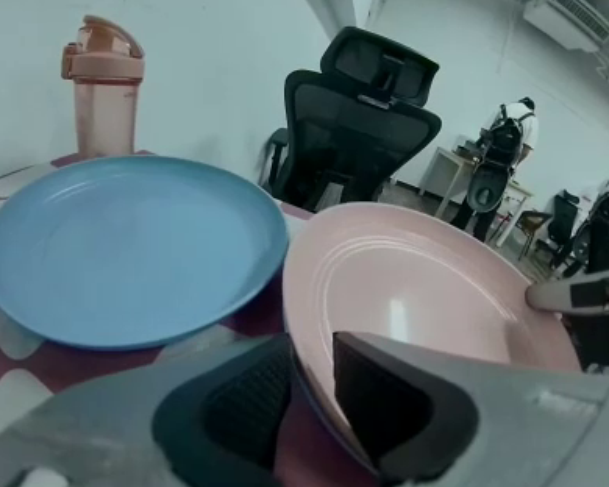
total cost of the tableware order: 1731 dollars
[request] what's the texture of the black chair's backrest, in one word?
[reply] mesh
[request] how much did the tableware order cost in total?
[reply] the tableware order cost 1731 dollars.
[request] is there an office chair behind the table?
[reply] yes, there's a black office chair behind it.
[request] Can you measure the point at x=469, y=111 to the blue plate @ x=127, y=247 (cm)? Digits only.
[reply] 360.1
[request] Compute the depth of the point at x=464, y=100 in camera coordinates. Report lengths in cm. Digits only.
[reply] 232.5
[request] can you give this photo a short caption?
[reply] gripper tilting a plate on a table
